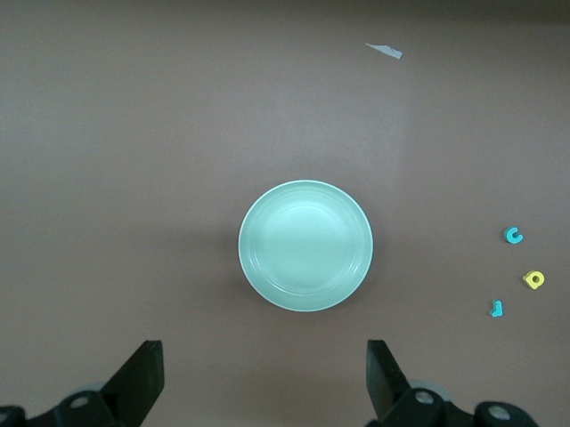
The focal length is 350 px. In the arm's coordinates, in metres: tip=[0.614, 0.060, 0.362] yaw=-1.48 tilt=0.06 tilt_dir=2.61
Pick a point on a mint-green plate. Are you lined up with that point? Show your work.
Mint-green plate: pixel (305, 235)
Going straight down, the gripper lands at: (289, 225)
Gap right in the image ≈ 0.025 m
Gap up in the image ≈ -0.015 m
Image right, in the arm's axes = (cos(yaw), sin(yaw)) = (cos(-1.48), sin(-1.48)) = (0.091, -0.996)
Image up, in the arm's axes = (-sin(yaw), cos(yaw)) = (0.996, 0.091)
Move = gap right · image right + gap up · image up = 0.025 · (0.091, -0.996) + (-0.015) · (0.996, 0.091) = (-0.013, -0.026) m
Target = tip + move = (0.614, 0.060) + (-0.013, -0.026) = (0.601, 0.034) m
Distance to move = √((-0.013)² + (-0.026)²) = 0.029 m
Lined up (within 0.02 m)? 0.029 ≥ 0.02, so no
